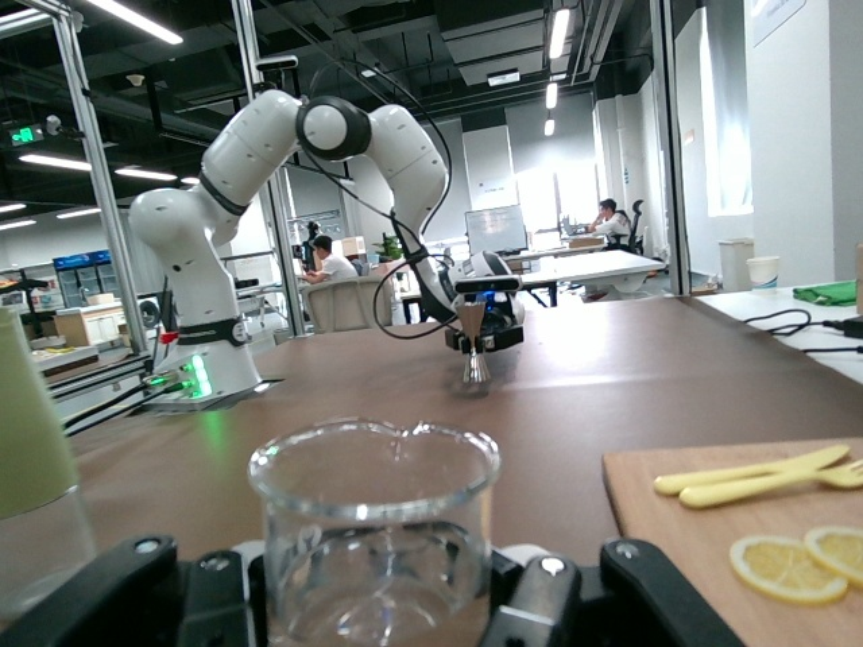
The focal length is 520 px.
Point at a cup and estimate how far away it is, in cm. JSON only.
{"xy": [374, 518], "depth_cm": 11.9}
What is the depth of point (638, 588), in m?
0.104
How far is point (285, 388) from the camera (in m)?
1.010
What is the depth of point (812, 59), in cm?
238.7
